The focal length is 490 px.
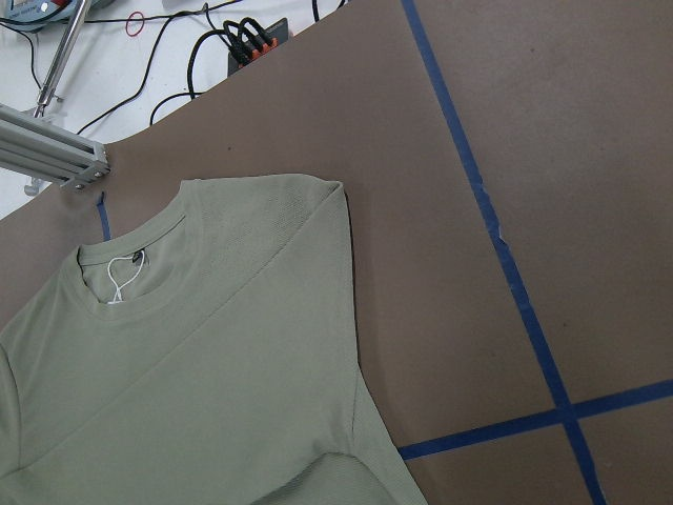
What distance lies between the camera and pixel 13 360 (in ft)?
1.961

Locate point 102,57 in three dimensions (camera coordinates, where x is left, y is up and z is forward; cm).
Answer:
(38.0, 31.3, 78.4)

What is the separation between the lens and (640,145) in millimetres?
343

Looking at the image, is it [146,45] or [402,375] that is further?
[146,45]

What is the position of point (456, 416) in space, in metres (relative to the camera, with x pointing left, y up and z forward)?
(-0.090, -0.125, 0.367)

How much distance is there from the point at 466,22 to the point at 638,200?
0.203 metres

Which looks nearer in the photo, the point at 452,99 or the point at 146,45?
the point at 452,99

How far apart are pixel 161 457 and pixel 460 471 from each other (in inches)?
11.41

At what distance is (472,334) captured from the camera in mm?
372

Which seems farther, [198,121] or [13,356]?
[13,356]

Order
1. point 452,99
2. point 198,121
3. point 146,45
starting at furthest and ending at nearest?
point 146,45
point 198,121
point 452,99

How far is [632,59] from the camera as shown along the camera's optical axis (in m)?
0.354

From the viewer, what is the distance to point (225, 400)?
1.491 feet

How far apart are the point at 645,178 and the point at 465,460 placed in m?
0.239

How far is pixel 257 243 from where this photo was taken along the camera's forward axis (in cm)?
47.0

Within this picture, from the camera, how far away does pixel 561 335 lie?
1.136 ft

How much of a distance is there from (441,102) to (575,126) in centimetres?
10.8

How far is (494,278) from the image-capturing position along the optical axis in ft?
1.219

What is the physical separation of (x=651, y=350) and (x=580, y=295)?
0.181 feet

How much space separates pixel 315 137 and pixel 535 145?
0.195 meters

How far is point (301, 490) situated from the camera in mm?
409

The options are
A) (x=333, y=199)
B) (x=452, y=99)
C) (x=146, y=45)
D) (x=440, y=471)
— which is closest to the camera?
(x=440, y=471)

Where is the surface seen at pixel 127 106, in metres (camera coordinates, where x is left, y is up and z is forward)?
(0.320, 0.219, 0.739)
